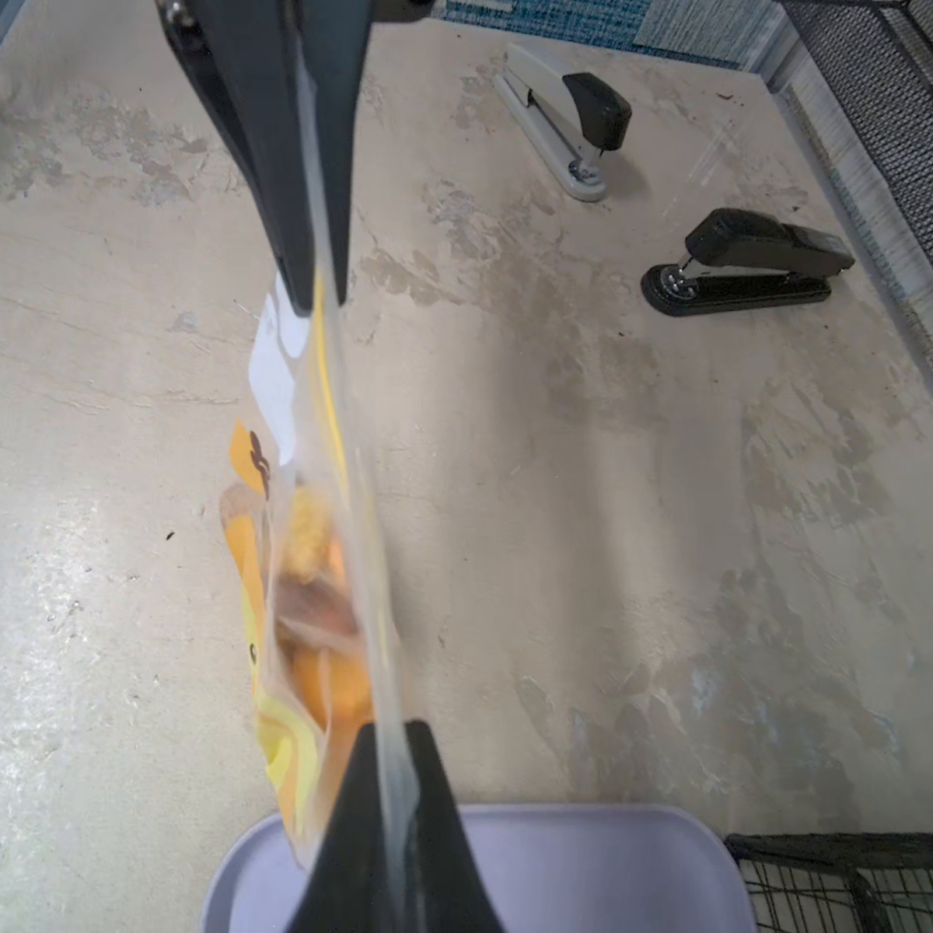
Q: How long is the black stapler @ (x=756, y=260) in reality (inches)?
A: 5.5 in.
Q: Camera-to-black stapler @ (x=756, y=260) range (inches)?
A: 14.2 in.
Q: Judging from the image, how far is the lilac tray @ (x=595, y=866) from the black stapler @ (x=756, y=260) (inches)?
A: 14.2 in.
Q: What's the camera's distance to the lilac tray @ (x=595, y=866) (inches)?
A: 9.1 in.
